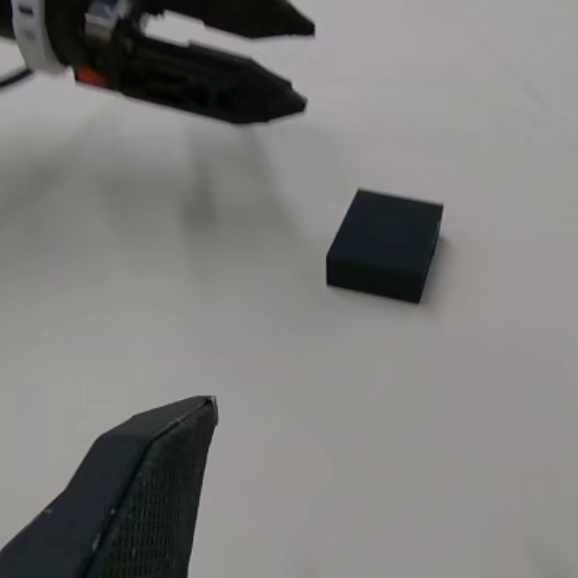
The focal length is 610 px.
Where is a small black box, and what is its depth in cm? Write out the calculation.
Pixel: (385, 241)
Edges: (338, 235), (432, 254)
Size in the image = √((432 − 338)² + (254 − 235)²) = 96 px
True size ≈ 4.4 cm
Distance = focal length × true size ÷ size in the image = 610 × 4.4 ÷ 96 = 28.0 cm
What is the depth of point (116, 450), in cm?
7.5
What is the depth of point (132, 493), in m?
0.068
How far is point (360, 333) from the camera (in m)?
0.273
